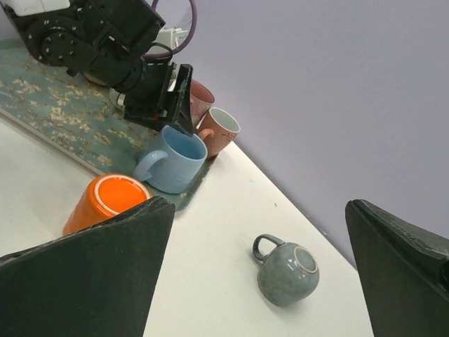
the round grey mug at column 287, row 273 horizontal side vs hand:
right
L/R offset from the fingertips to the handle at column 276, row 240:
2.3 cm right
jaw tips to the round grey mug at column 287, row 273 forward along the tool axis:
9.9 cm
